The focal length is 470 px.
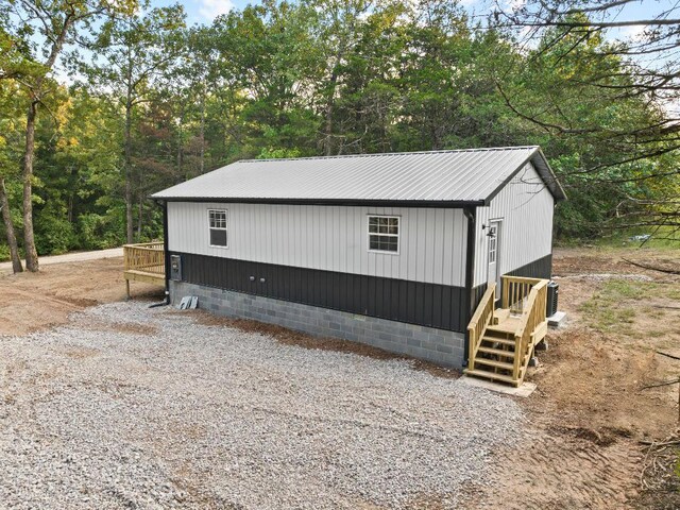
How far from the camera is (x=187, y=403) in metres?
6.92

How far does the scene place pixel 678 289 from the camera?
48.6 feet

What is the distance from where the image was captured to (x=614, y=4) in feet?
11.6

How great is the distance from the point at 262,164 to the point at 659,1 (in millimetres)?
13388

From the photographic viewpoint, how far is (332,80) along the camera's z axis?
25.3 metres

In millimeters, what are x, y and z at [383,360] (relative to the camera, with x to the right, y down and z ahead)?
(835, 2050, 9164)

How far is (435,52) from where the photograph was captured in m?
26.5

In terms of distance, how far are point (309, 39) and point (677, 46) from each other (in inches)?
903

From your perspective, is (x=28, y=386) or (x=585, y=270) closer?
(x=28, y=386)

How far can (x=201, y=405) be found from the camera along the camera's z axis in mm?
6859

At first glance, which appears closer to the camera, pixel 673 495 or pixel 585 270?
pixel 673 495

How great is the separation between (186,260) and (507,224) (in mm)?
8815

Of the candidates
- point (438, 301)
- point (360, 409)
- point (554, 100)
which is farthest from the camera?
point (438, 301)

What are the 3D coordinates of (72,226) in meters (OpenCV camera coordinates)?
(-16.09, -1.70, 28.45)

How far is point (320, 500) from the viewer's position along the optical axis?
4719 millimetres

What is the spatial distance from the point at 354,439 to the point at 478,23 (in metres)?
4.79

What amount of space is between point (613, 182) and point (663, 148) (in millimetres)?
620

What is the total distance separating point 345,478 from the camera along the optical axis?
5102 millimetres

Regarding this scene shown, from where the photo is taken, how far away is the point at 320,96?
1031 inches

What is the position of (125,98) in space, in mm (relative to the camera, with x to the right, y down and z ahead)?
(-11980, -8769, 26438)

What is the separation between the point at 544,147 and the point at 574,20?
66.4ft

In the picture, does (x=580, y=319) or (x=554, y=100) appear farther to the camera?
(x=580, y=319)

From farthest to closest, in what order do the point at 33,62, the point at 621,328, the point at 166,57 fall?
the point at 166,57, the point at 33,62, the point at 621,328
